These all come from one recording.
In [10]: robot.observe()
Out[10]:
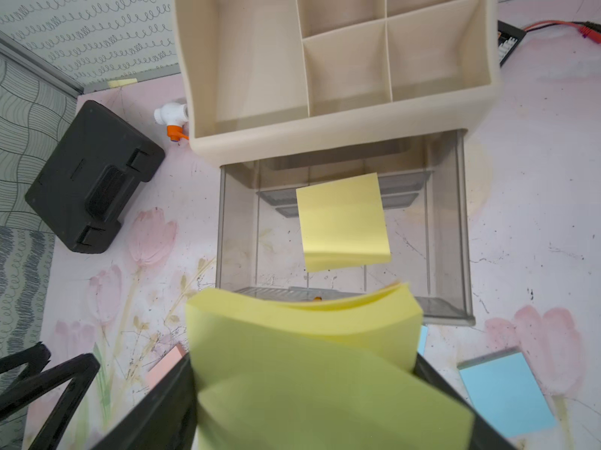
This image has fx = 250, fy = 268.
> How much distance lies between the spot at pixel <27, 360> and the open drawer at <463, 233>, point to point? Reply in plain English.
They're about 377mm apart.
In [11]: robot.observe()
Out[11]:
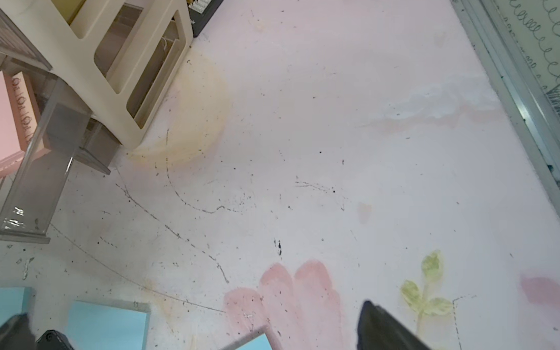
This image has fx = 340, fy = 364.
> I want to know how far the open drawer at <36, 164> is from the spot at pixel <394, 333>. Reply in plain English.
That's roughly 228mm.
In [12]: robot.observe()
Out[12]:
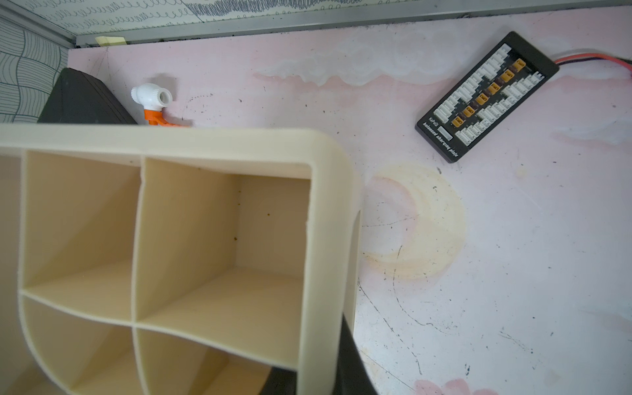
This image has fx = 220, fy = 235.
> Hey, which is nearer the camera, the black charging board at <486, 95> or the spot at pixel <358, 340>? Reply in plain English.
The black charging board at <486, 95>, it seems.
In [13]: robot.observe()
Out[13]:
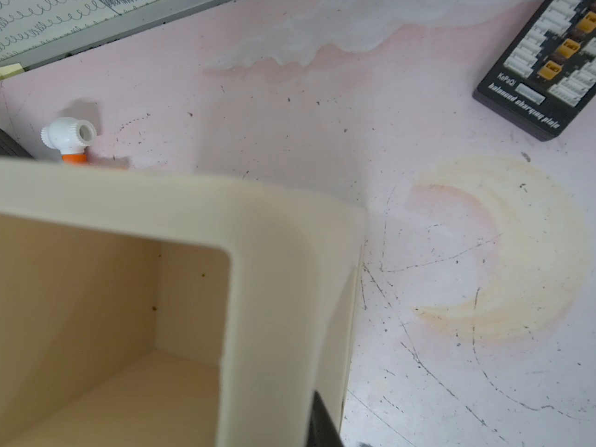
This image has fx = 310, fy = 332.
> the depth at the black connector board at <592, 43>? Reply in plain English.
250mm, roughly.
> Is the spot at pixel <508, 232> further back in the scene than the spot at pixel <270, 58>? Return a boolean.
False
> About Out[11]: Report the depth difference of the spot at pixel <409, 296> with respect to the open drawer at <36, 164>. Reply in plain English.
Estimated 141mm.
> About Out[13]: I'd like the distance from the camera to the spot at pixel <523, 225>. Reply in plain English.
278mm from the camera.
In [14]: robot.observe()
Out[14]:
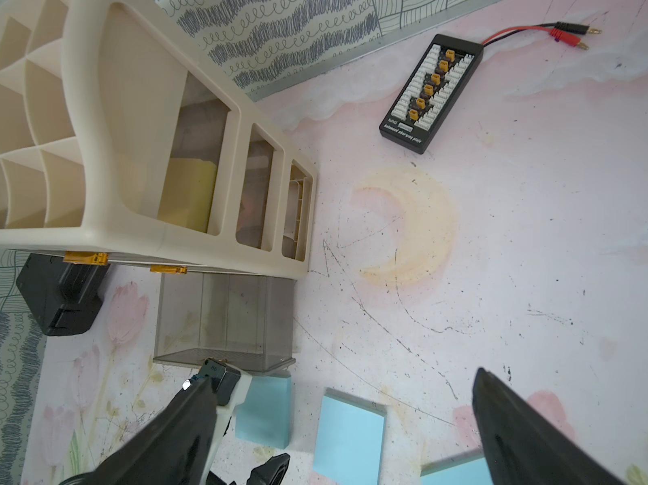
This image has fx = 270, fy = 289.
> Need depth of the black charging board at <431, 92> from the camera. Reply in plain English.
I'd say 340mm.
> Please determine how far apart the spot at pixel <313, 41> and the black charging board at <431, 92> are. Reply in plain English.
roughly 217mm
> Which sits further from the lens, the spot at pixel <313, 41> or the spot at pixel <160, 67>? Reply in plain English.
I'd go with the spot at pixel <313, 41>.
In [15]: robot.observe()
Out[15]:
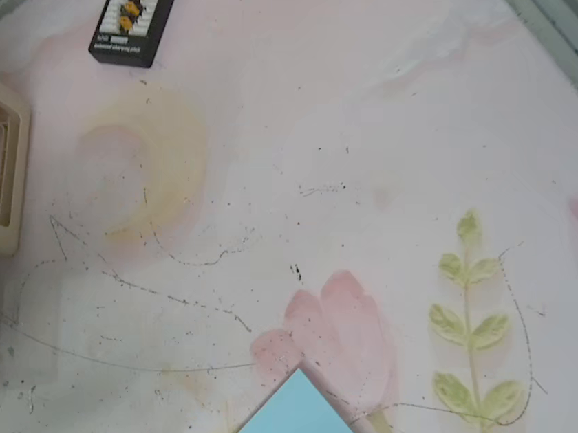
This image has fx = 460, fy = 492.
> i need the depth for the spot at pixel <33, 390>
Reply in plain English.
I'd estimate 391mm.
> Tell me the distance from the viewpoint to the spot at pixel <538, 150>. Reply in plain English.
356mm.
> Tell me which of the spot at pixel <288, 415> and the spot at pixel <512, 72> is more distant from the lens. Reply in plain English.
the spot at pixel <512, 72>
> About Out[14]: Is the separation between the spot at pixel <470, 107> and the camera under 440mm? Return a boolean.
True
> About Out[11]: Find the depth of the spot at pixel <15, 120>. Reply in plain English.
I'd say 237mm.
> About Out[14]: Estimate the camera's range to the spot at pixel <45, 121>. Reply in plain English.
Roughly 192mm.
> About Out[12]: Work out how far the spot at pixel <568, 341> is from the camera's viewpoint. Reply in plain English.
Looks like 259mm.
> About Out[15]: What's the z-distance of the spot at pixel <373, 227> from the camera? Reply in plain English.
Roughly 367mm.
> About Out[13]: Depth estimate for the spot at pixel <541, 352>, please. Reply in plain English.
277mm from the camera.
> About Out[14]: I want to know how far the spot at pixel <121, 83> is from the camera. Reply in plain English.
Somewhere near 175mm.
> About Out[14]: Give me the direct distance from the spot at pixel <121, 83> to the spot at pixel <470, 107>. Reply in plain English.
Just about 355mm.
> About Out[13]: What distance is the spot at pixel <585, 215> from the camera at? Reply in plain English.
It's roughly 268mm from the lens.
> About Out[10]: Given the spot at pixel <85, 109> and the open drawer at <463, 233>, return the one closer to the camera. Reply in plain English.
The open drawer at <463, 233>, by the look of it.
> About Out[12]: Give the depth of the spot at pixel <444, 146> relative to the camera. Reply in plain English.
I'd say 280mm.
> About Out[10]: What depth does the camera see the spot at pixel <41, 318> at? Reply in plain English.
The depth is 542mm.
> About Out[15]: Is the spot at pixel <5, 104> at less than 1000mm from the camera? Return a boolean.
True
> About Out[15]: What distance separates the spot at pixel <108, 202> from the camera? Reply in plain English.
Its depth is about 431mm.
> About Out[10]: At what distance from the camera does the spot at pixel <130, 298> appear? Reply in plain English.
The depth is 469mm.
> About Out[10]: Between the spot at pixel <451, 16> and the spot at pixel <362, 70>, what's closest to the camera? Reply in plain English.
The spot at pixel <451, 16> sits closer.
